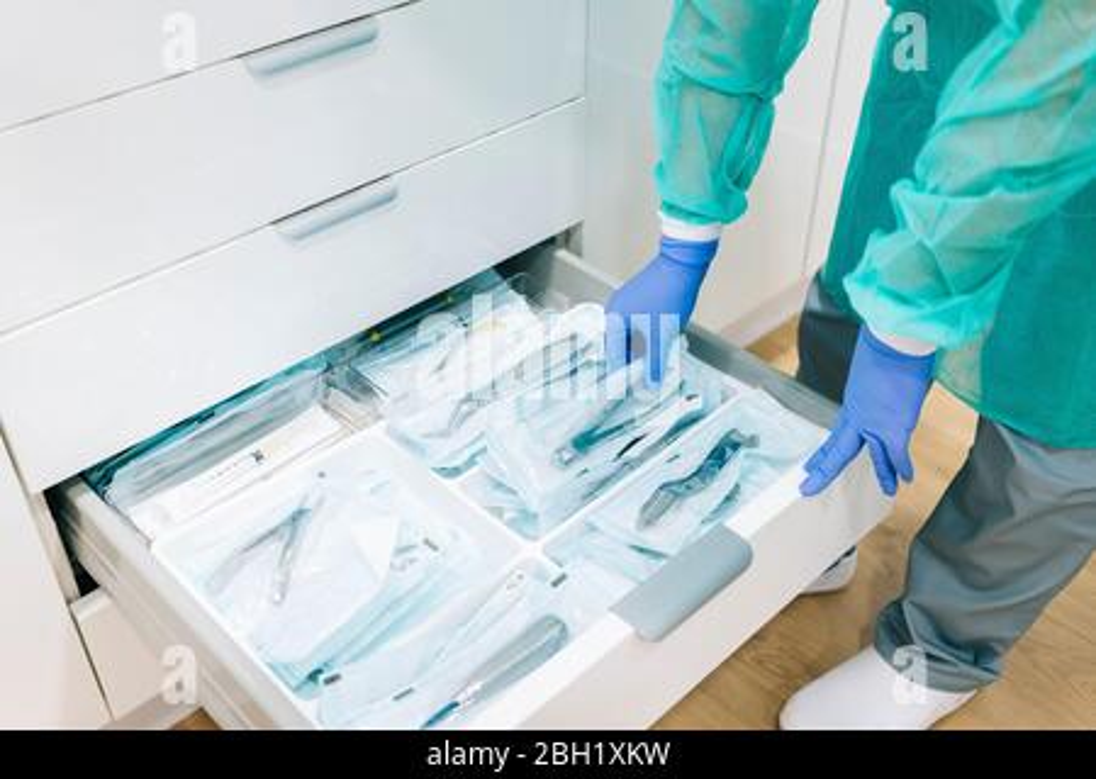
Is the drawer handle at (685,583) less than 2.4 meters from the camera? yes
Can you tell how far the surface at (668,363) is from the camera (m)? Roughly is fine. roughly 1.8 meters
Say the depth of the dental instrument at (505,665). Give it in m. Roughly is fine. roughly 1.6 meters
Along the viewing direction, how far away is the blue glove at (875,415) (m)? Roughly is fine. roughly 1.6 meters
